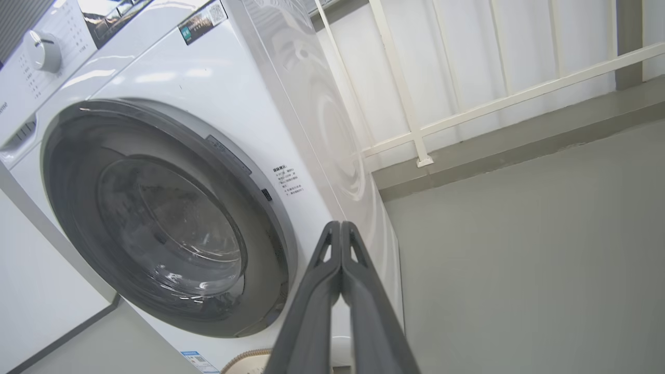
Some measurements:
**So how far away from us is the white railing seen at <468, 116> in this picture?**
Roughly 105.3 cm from the viewpoint.

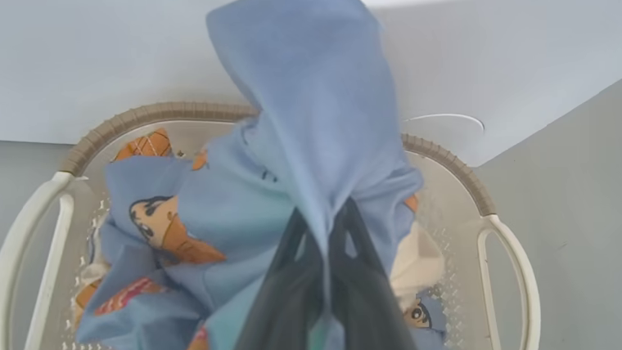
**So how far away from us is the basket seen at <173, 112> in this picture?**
Roughly 26.0 cm from the viewpoint.

